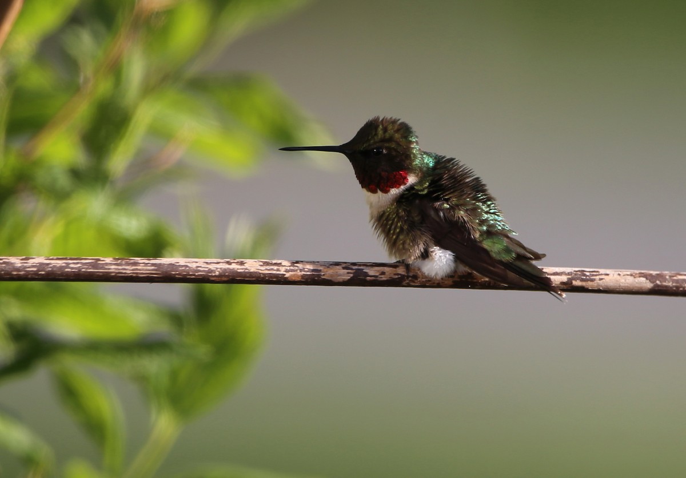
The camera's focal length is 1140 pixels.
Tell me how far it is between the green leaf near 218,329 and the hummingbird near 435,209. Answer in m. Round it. 0.07
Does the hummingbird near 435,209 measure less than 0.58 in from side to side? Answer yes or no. No.
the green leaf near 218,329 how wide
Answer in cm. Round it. 2
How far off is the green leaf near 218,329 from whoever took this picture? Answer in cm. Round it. 29
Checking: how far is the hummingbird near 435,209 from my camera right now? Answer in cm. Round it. 31
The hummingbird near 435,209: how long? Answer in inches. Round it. 3
